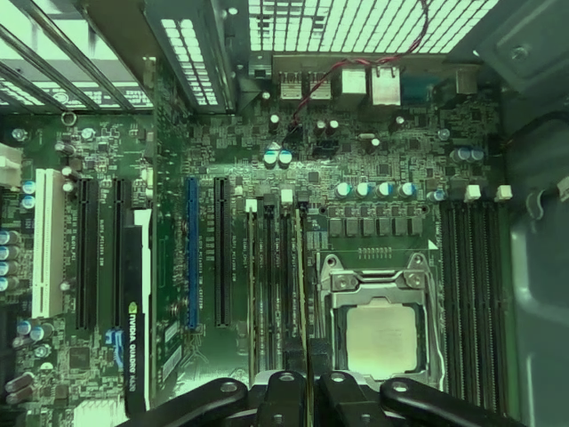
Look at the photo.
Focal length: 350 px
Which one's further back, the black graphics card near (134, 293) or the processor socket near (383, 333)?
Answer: I think the processor socket.
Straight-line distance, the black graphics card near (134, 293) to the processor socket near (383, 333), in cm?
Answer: Approximately 14.5cm.
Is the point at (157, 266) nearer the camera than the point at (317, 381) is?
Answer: No.
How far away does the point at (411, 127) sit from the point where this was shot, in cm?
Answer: It's 23.2cm away.
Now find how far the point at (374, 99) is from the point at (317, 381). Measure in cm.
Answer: approx 15.4cm
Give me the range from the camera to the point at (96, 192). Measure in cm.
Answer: It's about 21.6cm away.
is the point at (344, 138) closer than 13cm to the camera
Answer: No.
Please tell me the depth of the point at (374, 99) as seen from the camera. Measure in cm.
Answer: I'd say 20.2cm.
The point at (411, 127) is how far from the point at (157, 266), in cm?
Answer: About 18.0cm apart.
